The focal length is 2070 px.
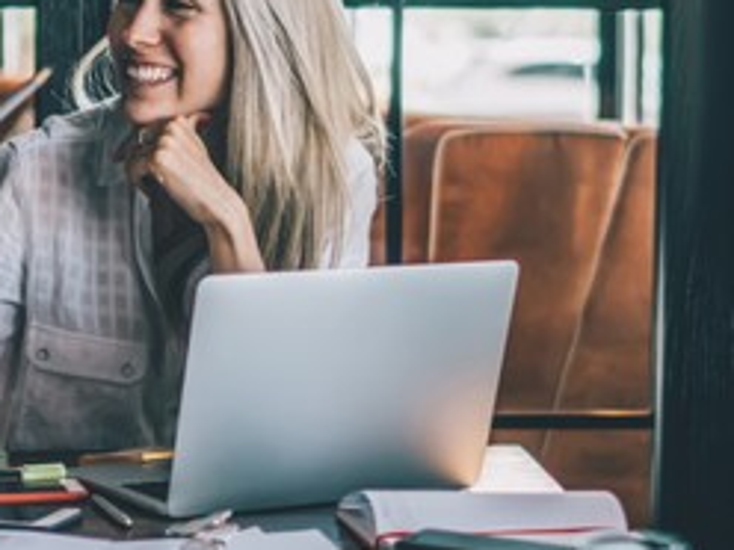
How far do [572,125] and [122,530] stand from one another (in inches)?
65.1

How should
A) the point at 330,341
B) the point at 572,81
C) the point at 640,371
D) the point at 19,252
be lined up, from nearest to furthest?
1. the point at 330,341
2. the point at 19,252
3. the point at 640,371
4. the point at 572,81

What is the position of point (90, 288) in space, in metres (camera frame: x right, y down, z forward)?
(-0.31, 0.01, 2.35)

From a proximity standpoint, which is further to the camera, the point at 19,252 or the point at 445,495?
the point at 19,252

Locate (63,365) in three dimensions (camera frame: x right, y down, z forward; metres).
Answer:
(-0.34, 0.10, 2.33)

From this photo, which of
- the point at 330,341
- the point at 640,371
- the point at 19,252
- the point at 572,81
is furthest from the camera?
the point at 572,81

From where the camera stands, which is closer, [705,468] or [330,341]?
[330,341]

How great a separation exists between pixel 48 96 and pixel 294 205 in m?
0.38

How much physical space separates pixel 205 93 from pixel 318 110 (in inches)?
5.4

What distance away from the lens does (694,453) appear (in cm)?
265

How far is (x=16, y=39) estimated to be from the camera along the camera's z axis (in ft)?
24.0

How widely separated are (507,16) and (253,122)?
578mm

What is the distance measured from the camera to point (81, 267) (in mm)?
2354

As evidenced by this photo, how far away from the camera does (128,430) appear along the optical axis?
2324 millimetres

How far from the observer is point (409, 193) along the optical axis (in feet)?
10.9

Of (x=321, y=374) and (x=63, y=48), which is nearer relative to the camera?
(x=321, y=374)

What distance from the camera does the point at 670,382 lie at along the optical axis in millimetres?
2639

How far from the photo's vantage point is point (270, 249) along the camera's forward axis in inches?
95.6

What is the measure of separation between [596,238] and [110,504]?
153 centimetres

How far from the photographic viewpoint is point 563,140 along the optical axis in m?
3.26

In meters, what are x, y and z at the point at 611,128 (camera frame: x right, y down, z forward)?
(0.37, -0.22, 3.15)

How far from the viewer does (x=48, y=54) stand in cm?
260

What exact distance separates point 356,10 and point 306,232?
0.43 metres
